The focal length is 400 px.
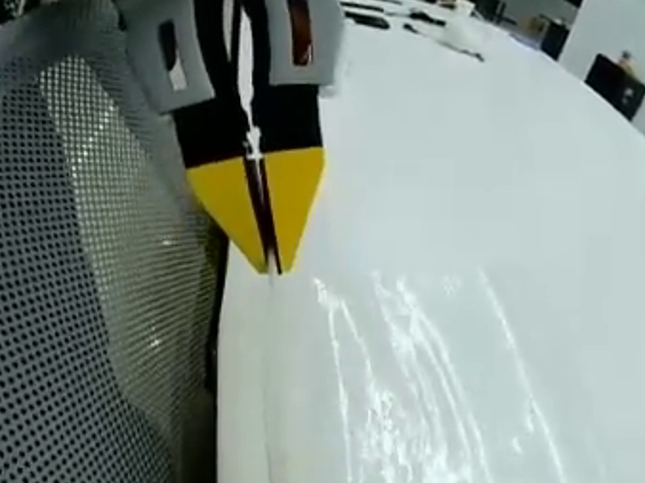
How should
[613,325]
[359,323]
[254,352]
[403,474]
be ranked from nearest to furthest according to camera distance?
[403,474] < [254,352] < [359,323] < [613,325]

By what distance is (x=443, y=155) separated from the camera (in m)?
0.39

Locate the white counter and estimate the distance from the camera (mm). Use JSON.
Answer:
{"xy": [619, 356], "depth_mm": 252}

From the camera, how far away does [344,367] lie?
0.20 meters

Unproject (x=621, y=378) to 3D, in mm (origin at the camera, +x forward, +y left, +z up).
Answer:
(236, -235, -88)

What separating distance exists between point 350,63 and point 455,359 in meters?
0.45

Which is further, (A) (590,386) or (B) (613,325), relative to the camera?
(B) (613,325)

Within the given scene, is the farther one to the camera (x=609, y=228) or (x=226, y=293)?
(x=609, y=228)

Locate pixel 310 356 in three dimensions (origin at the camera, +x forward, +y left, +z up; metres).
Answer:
(0.197, 0.006, -0.058)

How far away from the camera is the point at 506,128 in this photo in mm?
503

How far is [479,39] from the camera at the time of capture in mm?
779

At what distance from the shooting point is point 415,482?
0.525ft

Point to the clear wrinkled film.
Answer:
[430, 394]

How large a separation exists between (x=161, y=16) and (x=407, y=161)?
0.902 feet

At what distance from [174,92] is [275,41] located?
39 mm

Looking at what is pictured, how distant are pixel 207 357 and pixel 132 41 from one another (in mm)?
153

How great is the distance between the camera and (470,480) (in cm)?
16.5

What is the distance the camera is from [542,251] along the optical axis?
31.5 centimetres

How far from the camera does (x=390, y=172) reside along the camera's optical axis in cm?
33.7
